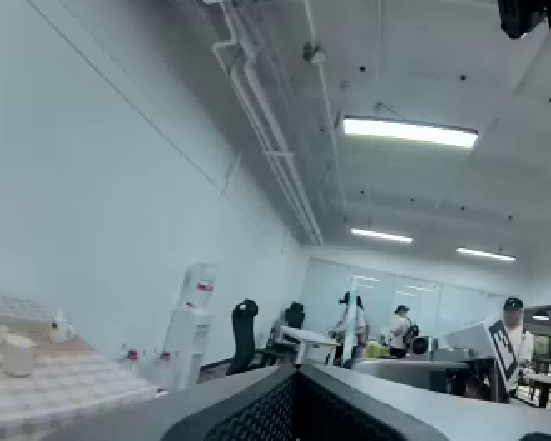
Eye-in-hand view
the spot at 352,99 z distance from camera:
265.3 centimeters
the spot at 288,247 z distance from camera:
468.0 centimeters
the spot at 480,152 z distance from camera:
260.0 centimeters
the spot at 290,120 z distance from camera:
285.1 centimeters
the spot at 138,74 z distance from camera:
151.1 centimeters
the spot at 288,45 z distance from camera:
226.9 centimeters
